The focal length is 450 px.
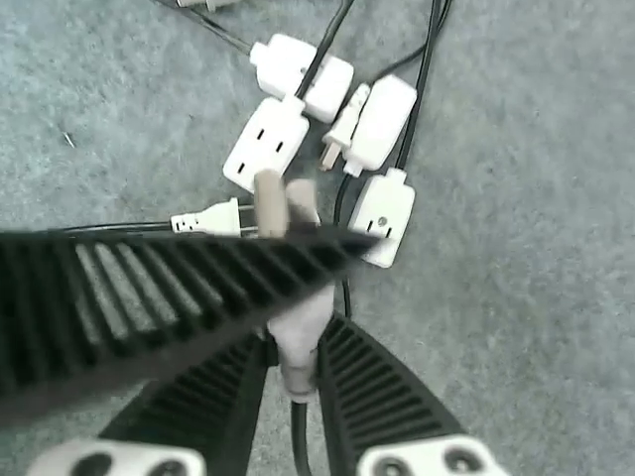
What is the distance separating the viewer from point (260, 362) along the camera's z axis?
11.2 cm

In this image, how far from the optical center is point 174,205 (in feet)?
0.857

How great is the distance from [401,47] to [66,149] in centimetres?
20.2

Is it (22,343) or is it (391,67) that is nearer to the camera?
(22,343)

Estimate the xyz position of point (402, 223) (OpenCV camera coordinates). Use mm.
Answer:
(44, -9, 262)

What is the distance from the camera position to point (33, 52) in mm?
248

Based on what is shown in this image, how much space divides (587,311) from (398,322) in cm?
12.8

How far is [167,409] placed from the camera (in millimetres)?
87

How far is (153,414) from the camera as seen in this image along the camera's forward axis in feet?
0.278

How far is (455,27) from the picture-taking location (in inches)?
10.74

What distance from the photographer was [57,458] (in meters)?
0.070

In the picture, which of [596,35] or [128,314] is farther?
[596,35]

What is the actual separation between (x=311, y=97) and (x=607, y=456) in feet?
1.013

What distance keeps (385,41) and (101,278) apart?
24.2 cm

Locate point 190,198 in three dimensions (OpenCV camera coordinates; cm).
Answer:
(-8.0, -2.3, 26.2)

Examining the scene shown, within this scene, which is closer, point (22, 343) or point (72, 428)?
point (22, 343)

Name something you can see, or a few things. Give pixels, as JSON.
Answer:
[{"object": "plug", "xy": [299, 307]}]

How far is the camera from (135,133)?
0.256 meters
